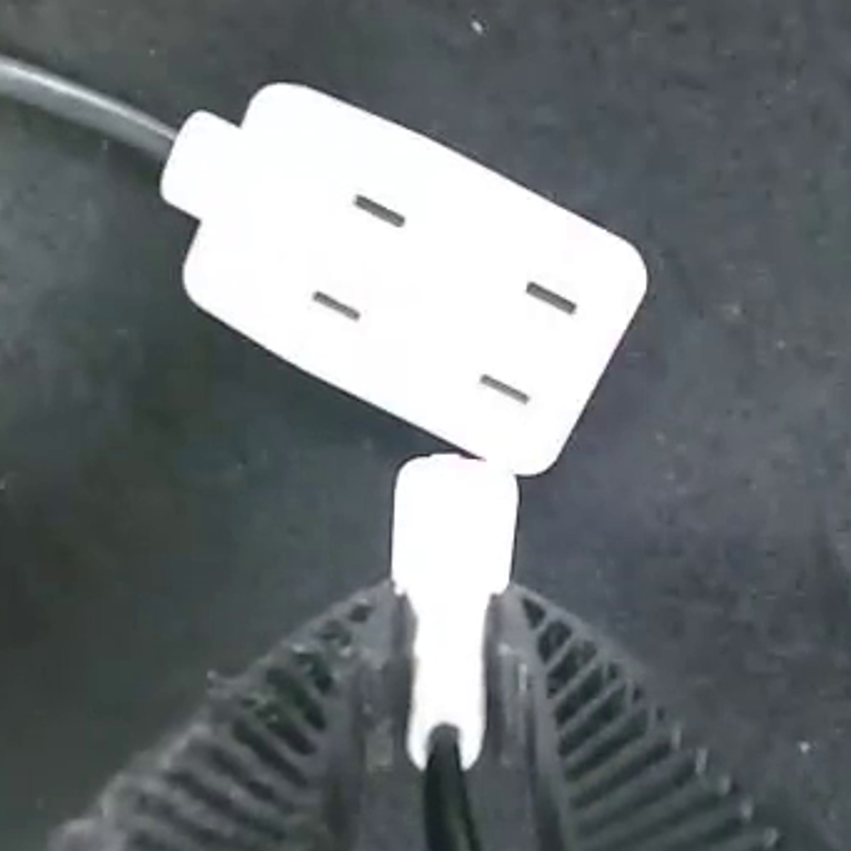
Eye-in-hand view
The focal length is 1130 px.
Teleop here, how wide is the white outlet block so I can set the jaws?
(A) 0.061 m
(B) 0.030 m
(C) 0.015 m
(B) 0.030 m
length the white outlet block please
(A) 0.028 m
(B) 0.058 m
(B) 0.058 m
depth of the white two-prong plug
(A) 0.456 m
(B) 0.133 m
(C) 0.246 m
(B) 0.133 m
